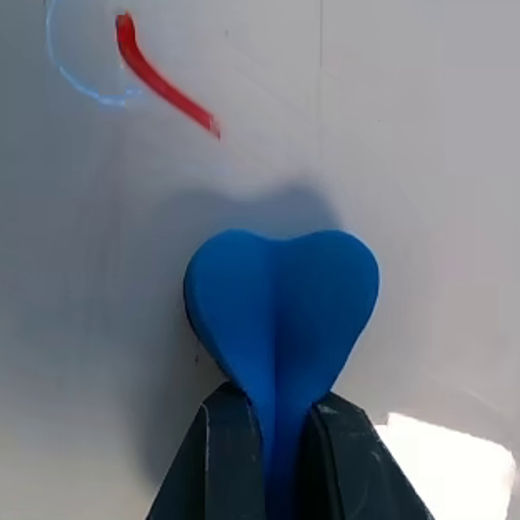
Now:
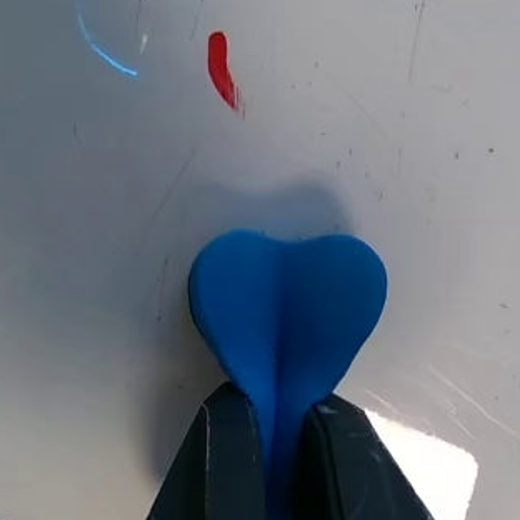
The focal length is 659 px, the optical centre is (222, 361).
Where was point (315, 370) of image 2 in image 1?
moved
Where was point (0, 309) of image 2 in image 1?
out of view
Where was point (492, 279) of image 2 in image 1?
[440, 233]
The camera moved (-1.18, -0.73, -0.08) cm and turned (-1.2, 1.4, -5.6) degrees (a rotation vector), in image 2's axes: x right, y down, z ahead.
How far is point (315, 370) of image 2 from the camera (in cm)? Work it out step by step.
In image 1: it moved, so can't triangulate
Estimated depth ~ 11.4 cm
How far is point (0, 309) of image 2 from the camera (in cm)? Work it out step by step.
In image 1: out of view, so can't triangulate
Estimated depth ~ 12.8 cm
